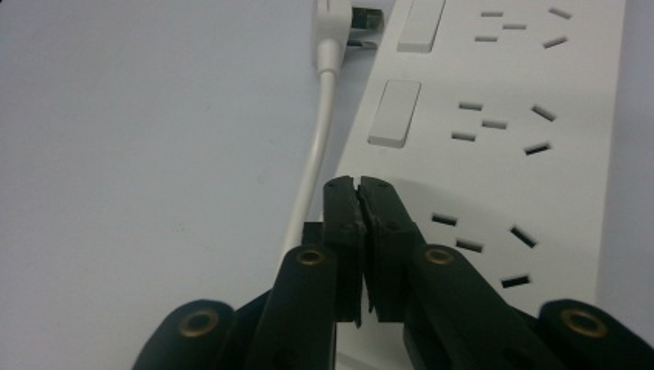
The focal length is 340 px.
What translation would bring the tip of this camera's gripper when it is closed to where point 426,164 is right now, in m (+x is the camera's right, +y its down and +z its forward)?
(0.027, -0.014, 0.007)

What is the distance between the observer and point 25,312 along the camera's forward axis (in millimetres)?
184

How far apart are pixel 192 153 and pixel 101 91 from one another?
0.11 meters

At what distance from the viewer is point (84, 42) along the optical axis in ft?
0.89

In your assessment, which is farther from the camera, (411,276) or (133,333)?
(133,333)

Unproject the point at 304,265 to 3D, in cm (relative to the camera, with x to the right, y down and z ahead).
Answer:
(-0.4, 1.5, 6.1)

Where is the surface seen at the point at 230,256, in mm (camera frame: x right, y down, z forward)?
(-45, 34, 158)

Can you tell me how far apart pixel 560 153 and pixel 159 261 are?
0.584ft

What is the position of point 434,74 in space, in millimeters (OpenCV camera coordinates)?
(43, -43, 132)

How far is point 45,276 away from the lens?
0.620 ft

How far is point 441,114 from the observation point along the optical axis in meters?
0.12

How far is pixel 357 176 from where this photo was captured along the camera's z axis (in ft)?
0.42

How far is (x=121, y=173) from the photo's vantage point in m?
0.20

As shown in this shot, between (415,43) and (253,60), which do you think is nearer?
(415,43)

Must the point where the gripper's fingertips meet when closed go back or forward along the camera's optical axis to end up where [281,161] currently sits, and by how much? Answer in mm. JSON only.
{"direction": "forward", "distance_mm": 56}

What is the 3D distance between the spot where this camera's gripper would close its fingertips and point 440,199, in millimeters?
30

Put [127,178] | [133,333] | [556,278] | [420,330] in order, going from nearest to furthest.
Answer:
[420,330]
[556,278]
[133,333]
[127,178]

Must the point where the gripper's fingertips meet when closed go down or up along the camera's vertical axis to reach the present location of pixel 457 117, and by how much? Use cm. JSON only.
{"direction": "up", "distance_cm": 3.1}

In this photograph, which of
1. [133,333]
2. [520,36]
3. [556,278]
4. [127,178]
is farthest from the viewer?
[127,178]

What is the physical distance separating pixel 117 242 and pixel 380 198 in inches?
6.43

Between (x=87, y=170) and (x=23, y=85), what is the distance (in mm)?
135

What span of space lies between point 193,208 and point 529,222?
0.15 metres

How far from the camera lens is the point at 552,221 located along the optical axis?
10.1 cm

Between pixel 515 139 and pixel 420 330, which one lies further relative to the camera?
pixel 515 139

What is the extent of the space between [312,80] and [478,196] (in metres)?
0.11

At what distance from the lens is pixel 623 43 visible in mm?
138

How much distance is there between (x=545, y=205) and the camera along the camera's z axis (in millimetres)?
103
